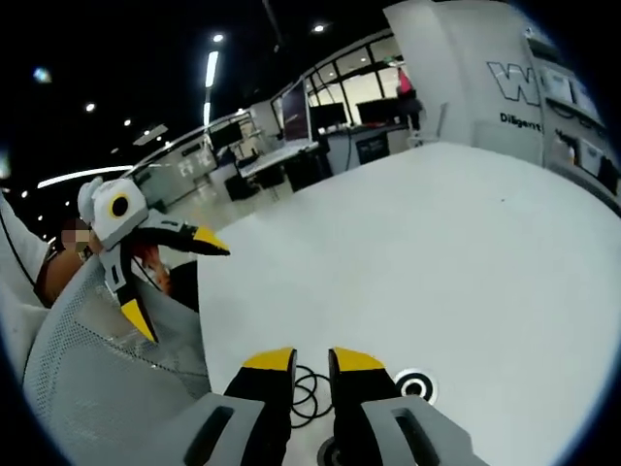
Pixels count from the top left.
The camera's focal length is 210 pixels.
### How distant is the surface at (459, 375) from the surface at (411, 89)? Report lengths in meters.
2.488 m

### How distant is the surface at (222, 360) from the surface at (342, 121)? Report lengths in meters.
2.725 m

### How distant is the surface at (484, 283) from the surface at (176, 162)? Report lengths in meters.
5.190 m

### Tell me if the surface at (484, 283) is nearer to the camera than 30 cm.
yes

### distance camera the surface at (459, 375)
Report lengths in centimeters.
11.7 cm

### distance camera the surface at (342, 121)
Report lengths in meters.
2.250 m

